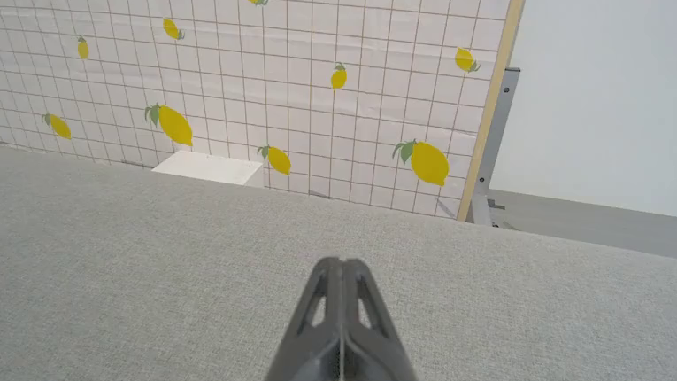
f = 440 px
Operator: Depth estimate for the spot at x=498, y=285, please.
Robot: 13.3 in
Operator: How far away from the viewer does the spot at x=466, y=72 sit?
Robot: 32.0 in
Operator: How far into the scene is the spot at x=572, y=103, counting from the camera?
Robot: 37.7 in
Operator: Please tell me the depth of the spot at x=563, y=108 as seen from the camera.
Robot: 38.1 in
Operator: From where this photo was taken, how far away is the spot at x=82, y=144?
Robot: 43.3 in
